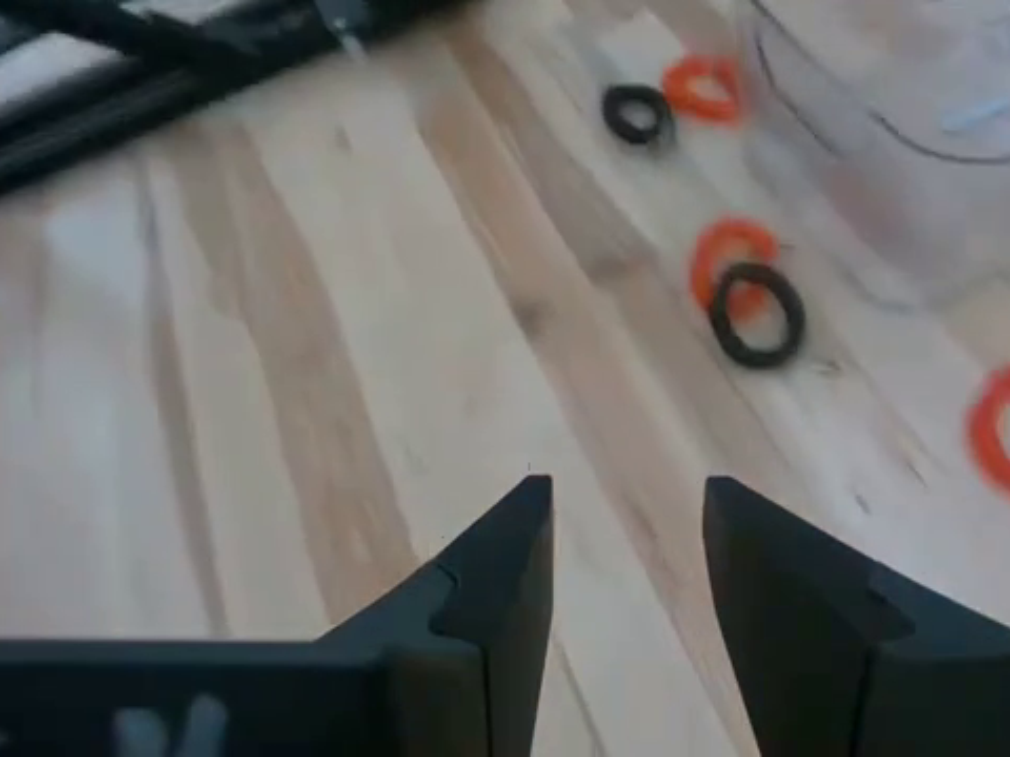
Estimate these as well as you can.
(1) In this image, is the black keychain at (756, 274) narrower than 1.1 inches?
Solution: No.
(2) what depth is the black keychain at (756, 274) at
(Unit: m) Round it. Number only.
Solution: 0.32
